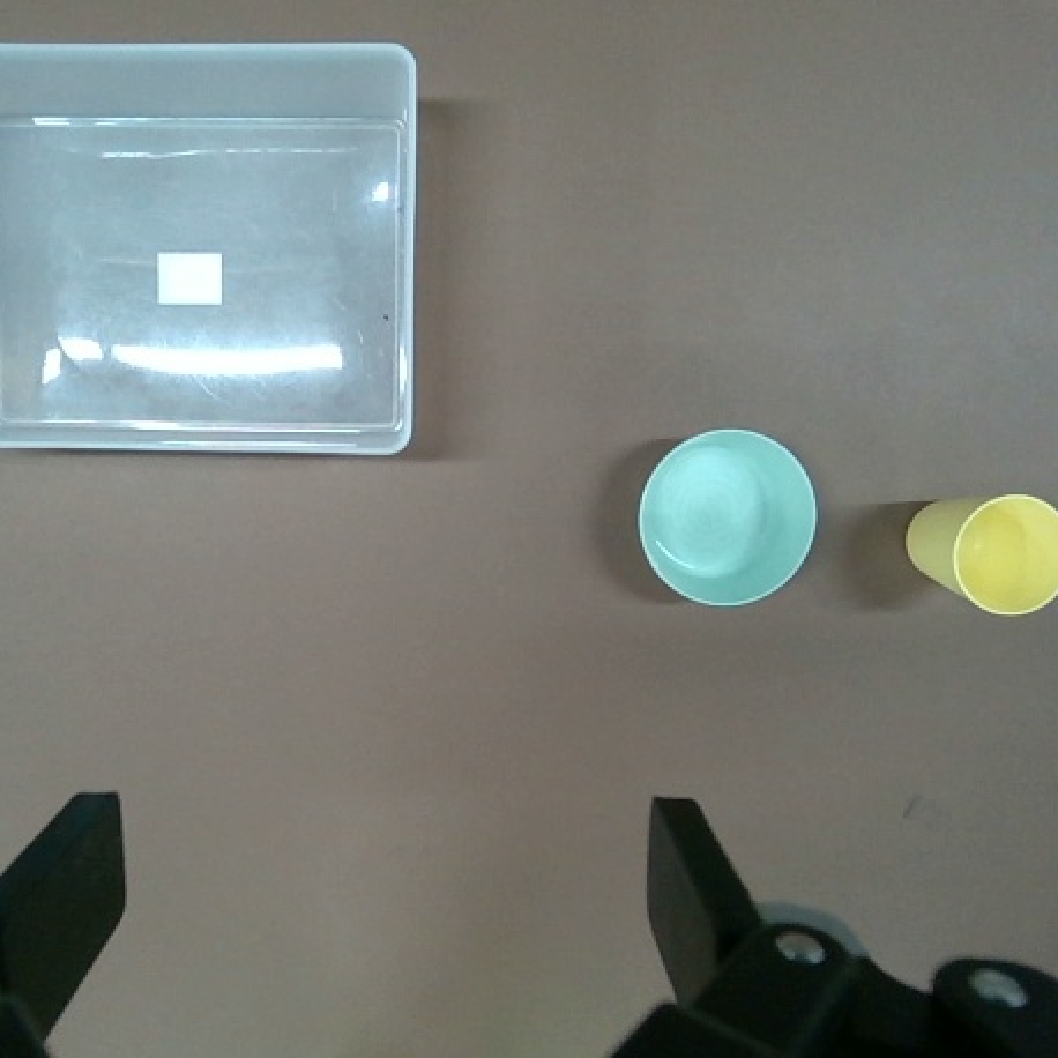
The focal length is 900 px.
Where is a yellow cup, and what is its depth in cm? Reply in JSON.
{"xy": [1001, 550], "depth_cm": 58.7}
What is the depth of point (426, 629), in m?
0.653
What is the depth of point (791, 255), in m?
0.622
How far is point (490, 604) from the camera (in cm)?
65.0
